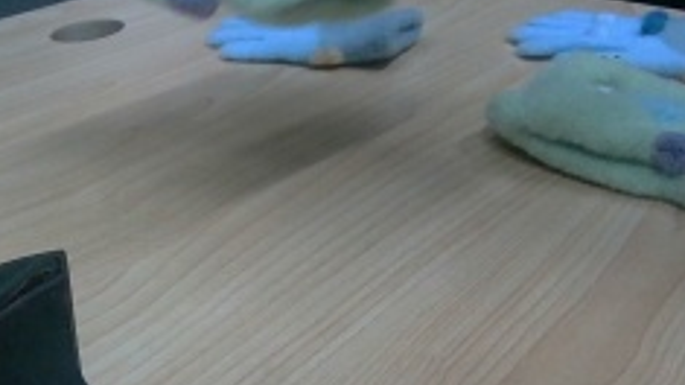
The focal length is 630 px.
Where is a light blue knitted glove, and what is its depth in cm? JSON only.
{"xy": [362, 42], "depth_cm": 34.0}
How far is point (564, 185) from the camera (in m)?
0.242
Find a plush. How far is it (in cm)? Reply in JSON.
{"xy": [616, 123], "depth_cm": 23.1}
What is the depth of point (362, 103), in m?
0.311
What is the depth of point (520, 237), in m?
0.217
